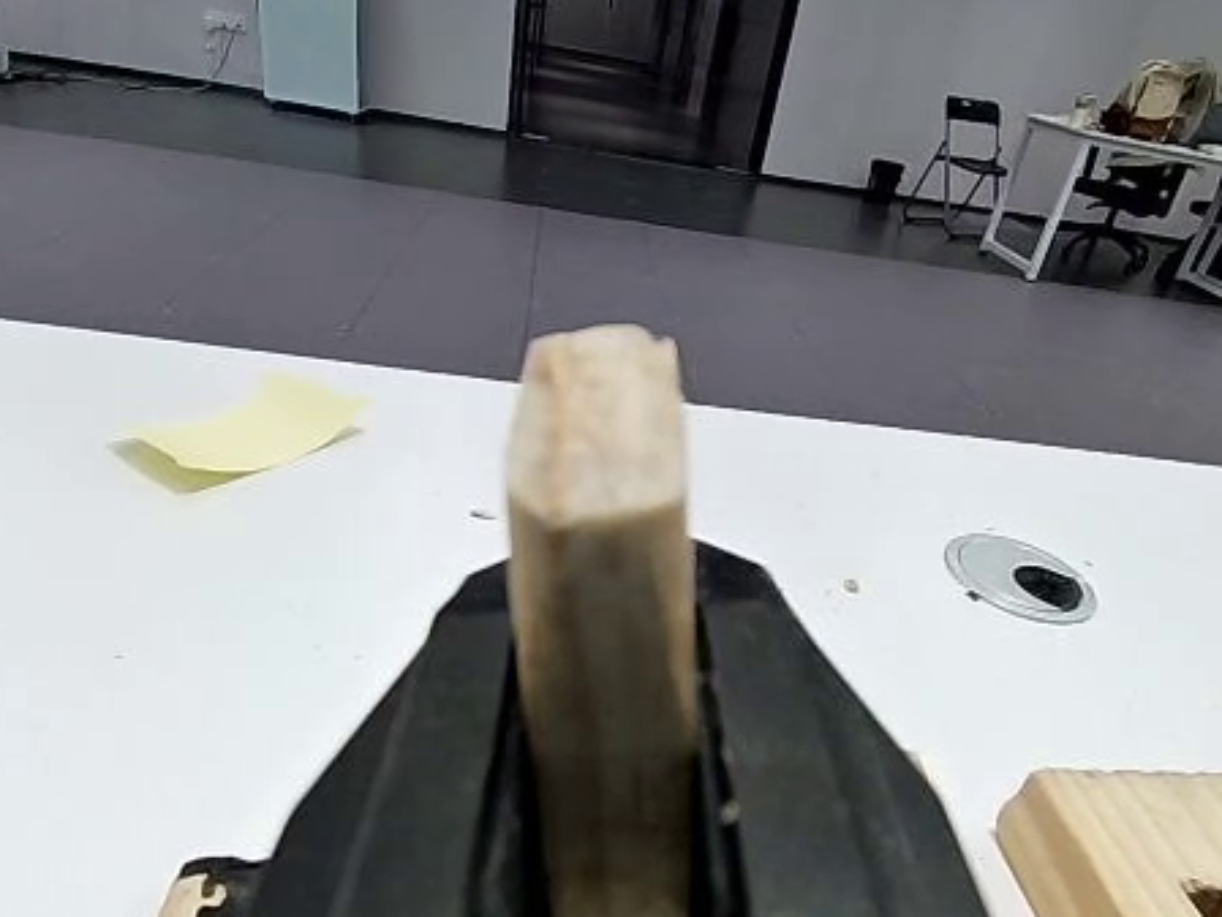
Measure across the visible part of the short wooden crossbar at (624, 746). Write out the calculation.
True span ~ 1.3 cm
Edge pixels: (531, 750), (696, 743)
Apparent span = sqrt((696 - 531)**2 + (750 - 743)**2) = 165 px
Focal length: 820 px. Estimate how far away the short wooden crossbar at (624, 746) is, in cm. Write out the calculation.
Distance from the camera = focal length * true span / apparent span = 820 * 1.3 / 165 = 6.5 cm
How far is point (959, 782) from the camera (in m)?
0.24
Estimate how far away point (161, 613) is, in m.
0.25
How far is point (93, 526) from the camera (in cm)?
28.0
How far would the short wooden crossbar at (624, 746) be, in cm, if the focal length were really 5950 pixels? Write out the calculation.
Distance from the camera = focal length * true span / apparent span = 5950 * 1.3 / 165 = 46.9 cm
